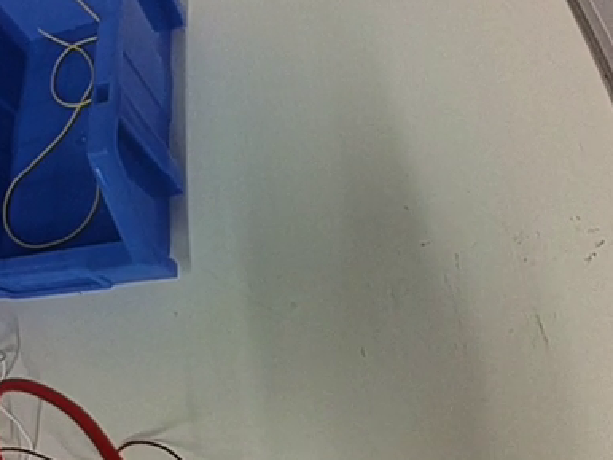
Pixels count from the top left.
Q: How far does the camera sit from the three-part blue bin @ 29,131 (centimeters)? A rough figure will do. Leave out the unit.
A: 36
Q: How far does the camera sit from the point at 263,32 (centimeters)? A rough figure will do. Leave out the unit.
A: 37
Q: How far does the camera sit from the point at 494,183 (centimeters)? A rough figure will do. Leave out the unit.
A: 31
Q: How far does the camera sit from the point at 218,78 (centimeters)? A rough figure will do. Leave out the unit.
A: 36
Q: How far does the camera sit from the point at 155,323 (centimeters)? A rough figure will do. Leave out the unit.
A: 31
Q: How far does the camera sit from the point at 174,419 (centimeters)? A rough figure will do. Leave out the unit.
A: 29
